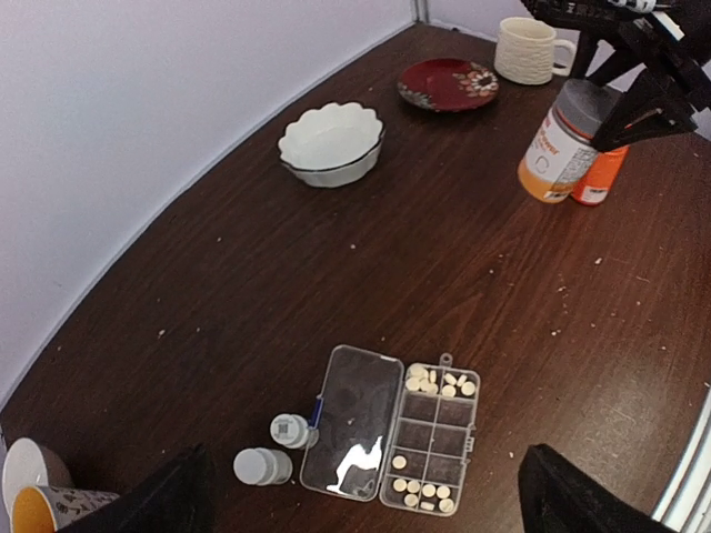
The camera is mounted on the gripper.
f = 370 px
Prompt: Sorting the grey cap at <583, 102> and the white bottle at <260, 466> by pixel row counted from the top, smallest first, which ends up first in the list: the white bottle at <260, 466> or the grey cap at <583, 102>?
Response: The grey cap

Prompt: If the grey cap at <583, 102> were pushed directly away from the centre of the photo, which way would it move in the image, left or right?
Response: Right

Prompt: If the robot grabbed the grey cap at <583, 102> when it meant to grab the white bottle at <260, 466>, did it err to the right or left?
Response: Right

